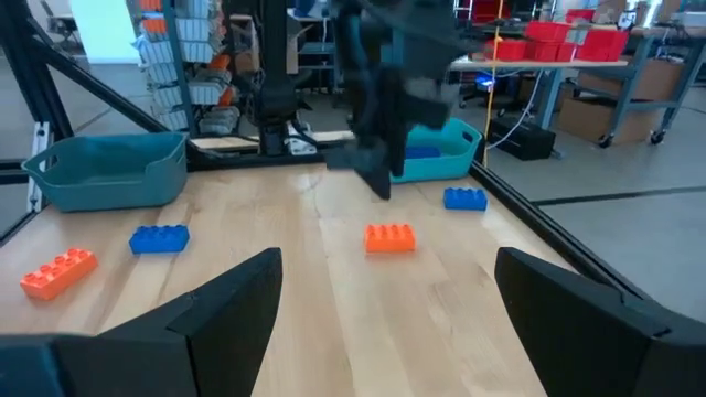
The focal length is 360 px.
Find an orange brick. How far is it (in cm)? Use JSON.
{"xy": [45, 282], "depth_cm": 37.0}
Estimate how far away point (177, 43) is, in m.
2.305
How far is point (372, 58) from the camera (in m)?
0.335
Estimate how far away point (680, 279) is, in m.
1.666
